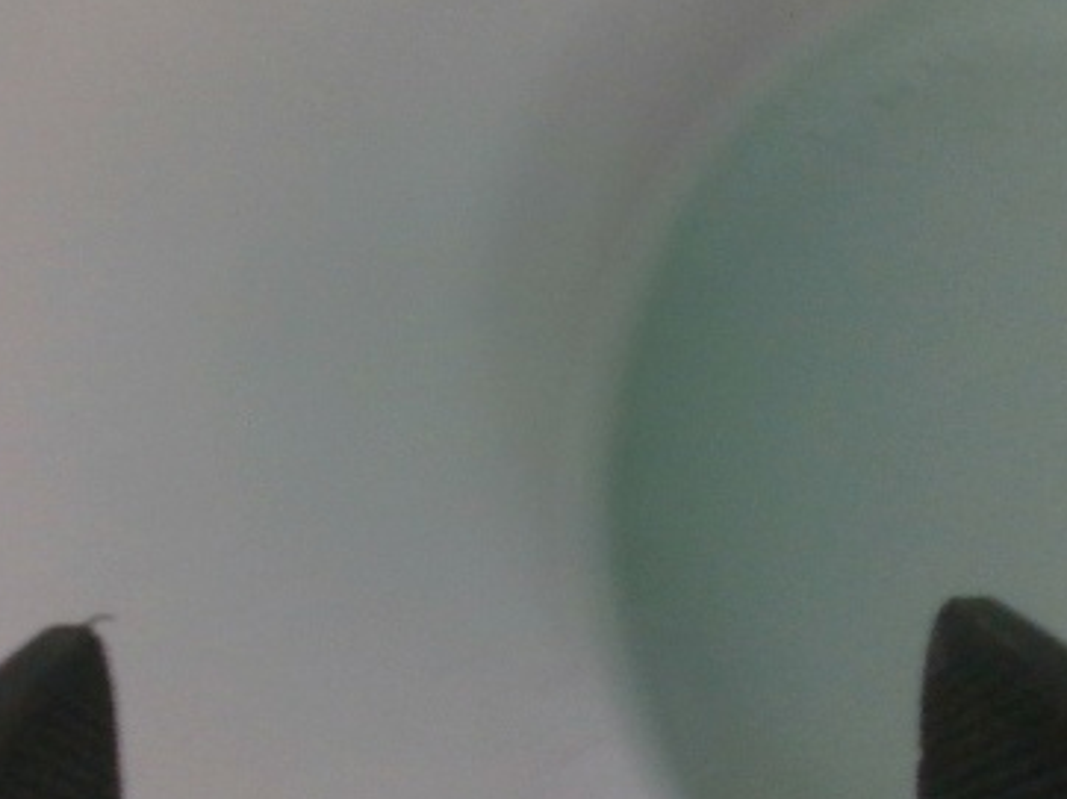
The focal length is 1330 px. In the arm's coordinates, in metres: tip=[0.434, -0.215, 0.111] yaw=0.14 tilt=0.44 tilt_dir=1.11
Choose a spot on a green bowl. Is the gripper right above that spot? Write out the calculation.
Green bowl: at (1033, 313)
Spot straight below the gripper: (354, 579)
Error right in the picture ≈ 0.117 m
Error up in the picture ≈ 0.037 m
Picture right, in the arm's axes = (cos(yaw), sin(yaw)) = (cos(0.14), sin(0.14)) = (0.990, 0.140)
Picture up, in the arm's axes = (-sin(yaw), cos(yaw)) = (-0.140, 0.990)
Move = error right · picture right + error up · picture up = 0.117 · (0.990, 0.140) + 0.037 · (-0.140, 0.990) = (0.111, 0.053) m
Target = tip + move = (0.434, -0.215) + (0.111, 0.053) = (0.545, -0.162) m
Length of the move = √(0.111² + 0.053²) = 0.123 m
Lined up (within 0.02 m)? 0.123 ≥ 0.02, so no
